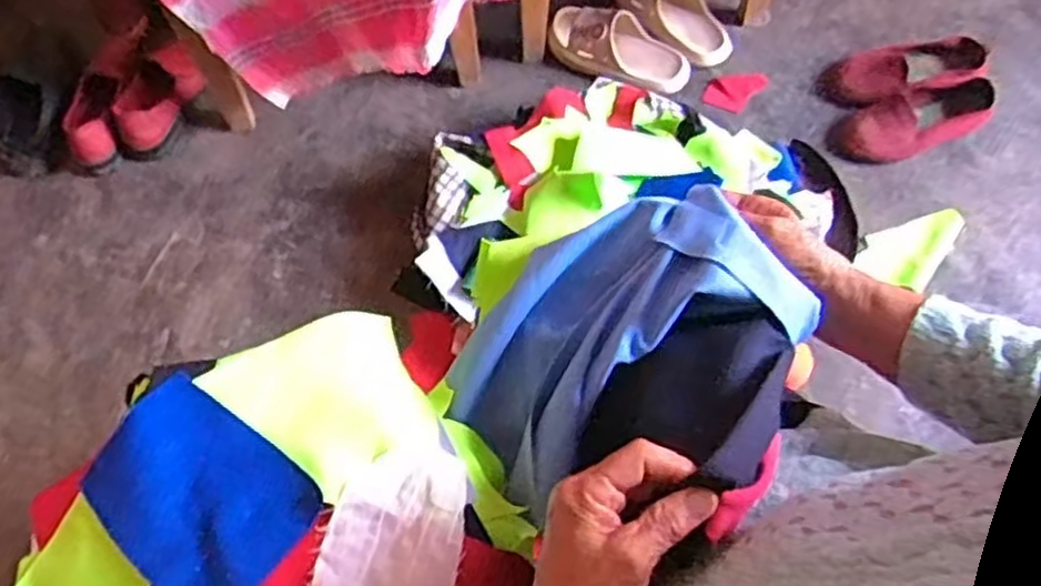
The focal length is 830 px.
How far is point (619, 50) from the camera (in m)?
1.21
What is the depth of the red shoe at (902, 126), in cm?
116.6
